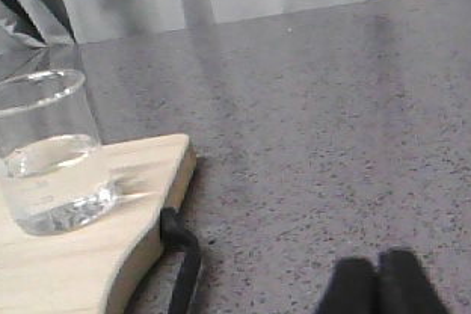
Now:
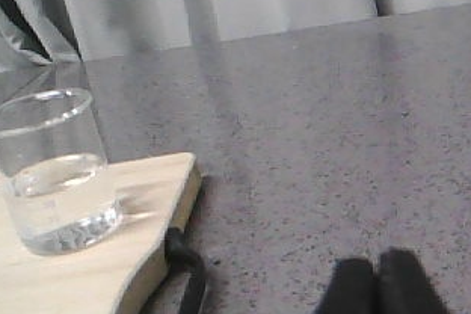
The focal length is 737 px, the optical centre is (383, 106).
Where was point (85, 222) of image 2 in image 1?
[79, 202]
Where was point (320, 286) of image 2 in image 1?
[315, 266]
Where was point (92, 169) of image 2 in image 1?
[86, 150]
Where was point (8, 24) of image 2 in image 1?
[1, 8]
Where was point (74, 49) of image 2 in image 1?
[68, 32]
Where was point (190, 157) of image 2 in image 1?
[185, 138]
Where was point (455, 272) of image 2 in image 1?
[450, 250]
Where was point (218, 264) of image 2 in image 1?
[212, 244]
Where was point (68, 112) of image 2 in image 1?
[61, 92]
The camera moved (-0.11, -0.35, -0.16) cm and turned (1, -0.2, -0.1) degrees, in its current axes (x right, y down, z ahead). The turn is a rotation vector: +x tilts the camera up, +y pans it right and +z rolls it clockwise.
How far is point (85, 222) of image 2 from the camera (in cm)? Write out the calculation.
Same point in image 1: (79, 202)
Lens distortion: small
Without the rotation = (79, 202) rotated by (-1, 0.2, 0.1) degrees = (81, 214)
Shift in y = 214 - 222 = -8 px, too small to triangulate
Depth by eye ≈ 32.4 cm
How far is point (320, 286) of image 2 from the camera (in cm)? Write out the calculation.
Same point in image 1: (315, 266)
Lens distortion: small
Without the rotation = (315, 266) rotated by (-1, 0.2, 0.1) degrees = (317, 279)
Shift in y = 279 - 286 = -7 px, too small to triangulate
Depth by eye ≈ 30.3 cm
